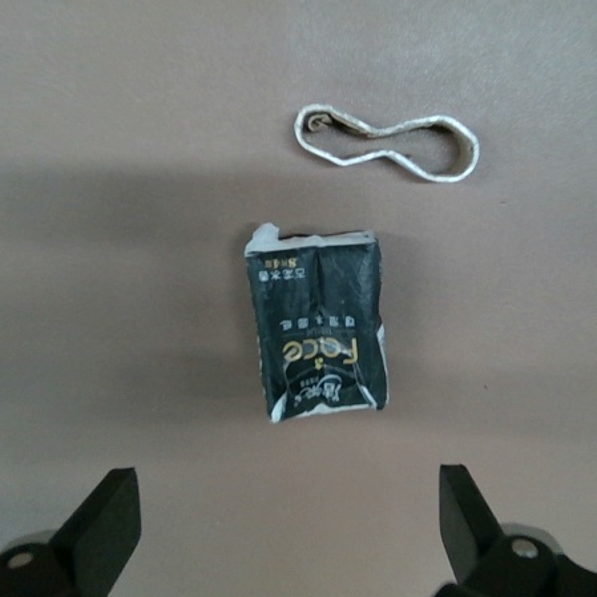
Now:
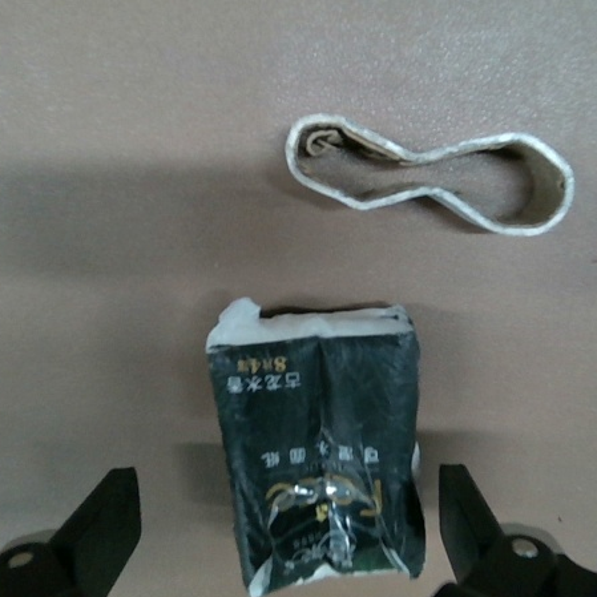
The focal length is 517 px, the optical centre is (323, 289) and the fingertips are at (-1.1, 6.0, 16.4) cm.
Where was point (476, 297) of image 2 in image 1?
[422, 226]
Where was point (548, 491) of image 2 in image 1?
[476, 365]
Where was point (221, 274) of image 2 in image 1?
[251, 211]
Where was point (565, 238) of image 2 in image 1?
[482, 186]
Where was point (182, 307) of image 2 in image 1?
[226, 235]
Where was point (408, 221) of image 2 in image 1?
[376, 175]
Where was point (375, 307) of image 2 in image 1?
[354, 232]
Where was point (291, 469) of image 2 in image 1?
[299, 332]
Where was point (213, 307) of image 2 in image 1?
[247, 233]
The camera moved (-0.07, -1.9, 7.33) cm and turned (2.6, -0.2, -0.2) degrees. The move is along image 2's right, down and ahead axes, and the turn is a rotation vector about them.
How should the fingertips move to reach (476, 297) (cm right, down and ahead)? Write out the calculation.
Match in image 1: (422, 226)
Lens distortion: small
Corrected for the turn = (422, 226) rotated by (-2.6, 0.2, 0.2) degrees = (424, 250)
Disparity in x = 424 - 476 = -52 px
Pixels from centre = 424 - 323 = 101 px
Depth = (focal length · move right - pixels from centre · move ahead) / disparity = (517 · (-0.07) - 101 · 7.33) / (-52) = (-36.19 - 740.33) / (-52) = -776.52 / (-52) = 14.9 cm
Right of the camera = (x - centre x) · depth / focal length = (476 - 323) · 14.9 / 517 = 4.4 cm
Down from the camera = (y - centre y) · depth / focal length = (297 - 289) · 14.9 / 517 = 0.2 cm
Offset = (right, down, depth) - fingertips = (4.4, 0.2, 14.9) - (-1.1, 6.0, 16.4) = (5.5, -5.8, -1.5) cm
Between the fingers? no
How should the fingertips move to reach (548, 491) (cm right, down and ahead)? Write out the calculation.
Match in image 1: (476, 365)
Lens distortion: small
Corrected for the turn = (476, 365) rotated by (-2.6, 0.2, 0.2) degrees = (479, 390)
Disparity in y = 390 - 491 = -101 px
Pixels from centre = 390 - 289 = 101 px
Depth = (focal length · move down - pixels from centre · move ahead) / disparity = (517 · (-1.9) - 101 · 7.33) / (-101) = (-982.3 - 740.33) / (-101) = -1722.63 / (-101) = 17.1 cm
Right of the camera = (x - centre x) · depth / focal length = (548 - 323) · 17.1 / 517 = 7.4 cm
Down from the camera = (y - centre y) · depth / focal length = (491 - 289) · 17.1 / 517 = 6.7 cm
Offset = (right, down, depth) - fingertips = (7.4, 6.7, 17.1) - (-1.1, 6.0, 16.4) = (8.5, 0.7, 0.7) cm
Between the fingers? no
